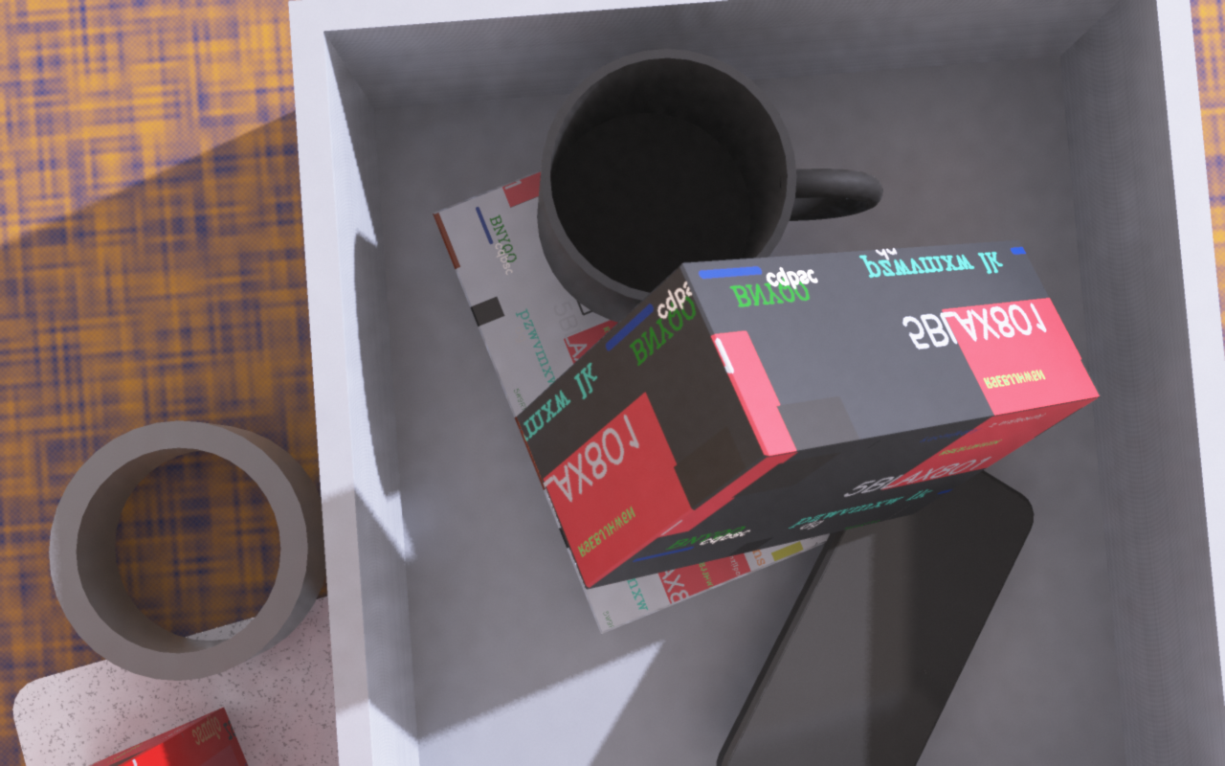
**Is distance camera to pixel <322, 668> smaller than 30 cm?**
no

**Give an estimate of the distance between the box at pixel <797, 401> and the mug at pixel <673, 177>. I need it in centimetres.**
18.5 cm

**Under 130 cm from the camera, the mug at pixel <673, 177>?**
yes

**Can you see whether pixel <426, 440> or the box at pixel <797, 401> is farther from the camera?**
pixel <426, 440>

**What's the 3D distance pixel <578, 59> to pixel <463, 515> in centimetres?**
18.4 cm

